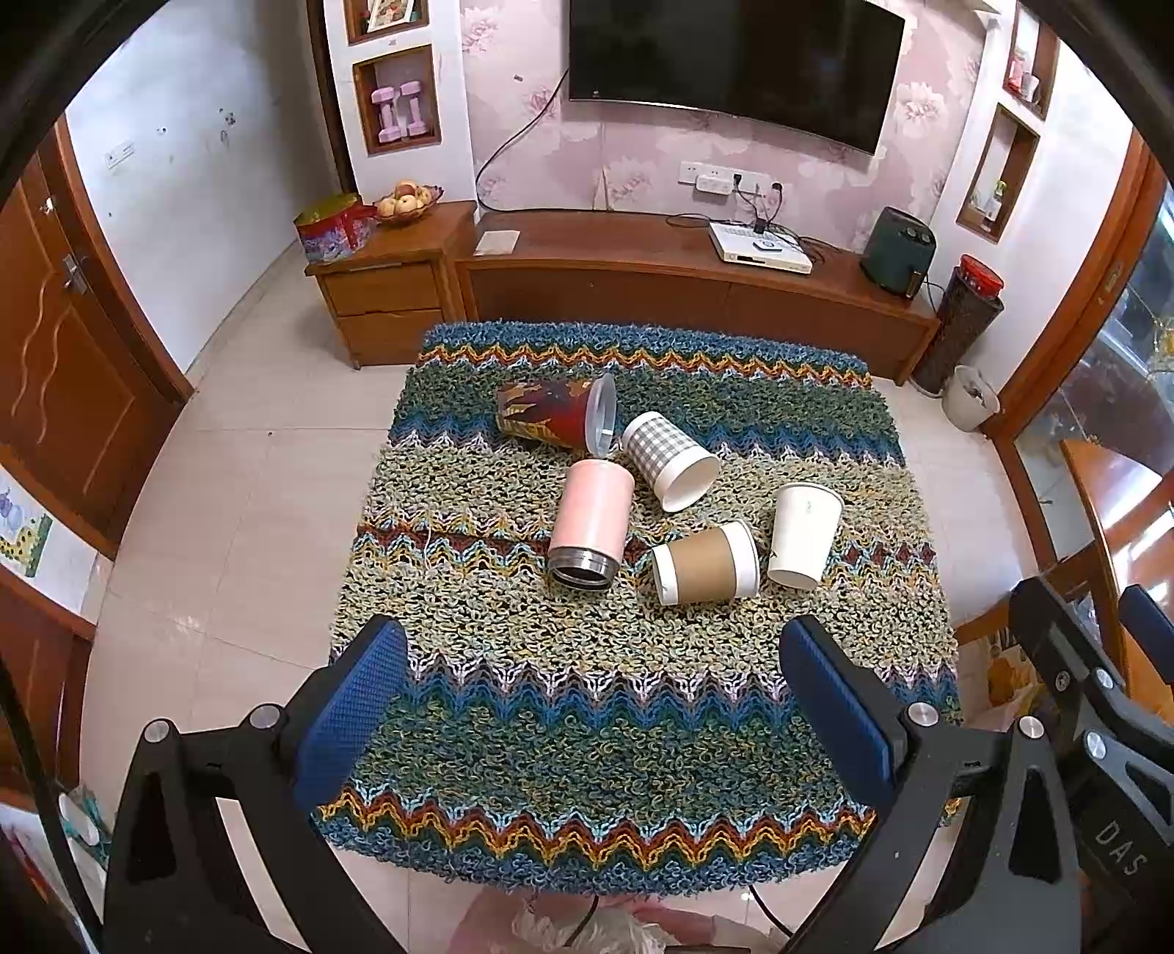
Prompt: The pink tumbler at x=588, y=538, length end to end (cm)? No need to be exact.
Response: 12 cm

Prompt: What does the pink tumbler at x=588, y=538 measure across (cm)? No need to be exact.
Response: 6 cm

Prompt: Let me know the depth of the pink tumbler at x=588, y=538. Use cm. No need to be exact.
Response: 37 cm

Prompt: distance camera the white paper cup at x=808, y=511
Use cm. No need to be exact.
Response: 39 cm

